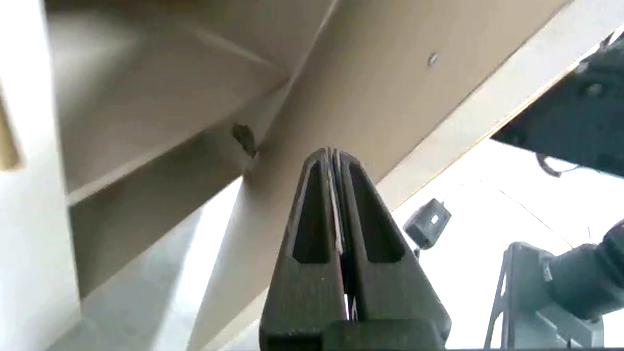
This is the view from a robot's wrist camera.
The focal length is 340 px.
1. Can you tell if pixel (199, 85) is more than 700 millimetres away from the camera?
No
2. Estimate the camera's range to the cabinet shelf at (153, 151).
378 millimetres
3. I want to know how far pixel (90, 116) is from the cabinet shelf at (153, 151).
78 millimetres
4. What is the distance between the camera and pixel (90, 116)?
367 millimetres
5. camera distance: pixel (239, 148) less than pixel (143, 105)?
No
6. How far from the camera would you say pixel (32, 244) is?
259 millimetres
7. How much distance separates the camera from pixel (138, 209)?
610 millimetres
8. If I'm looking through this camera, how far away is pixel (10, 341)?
346 millimetres
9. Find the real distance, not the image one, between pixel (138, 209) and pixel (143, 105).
274 millimetres
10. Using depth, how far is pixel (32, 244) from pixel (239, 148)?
486 millimetres
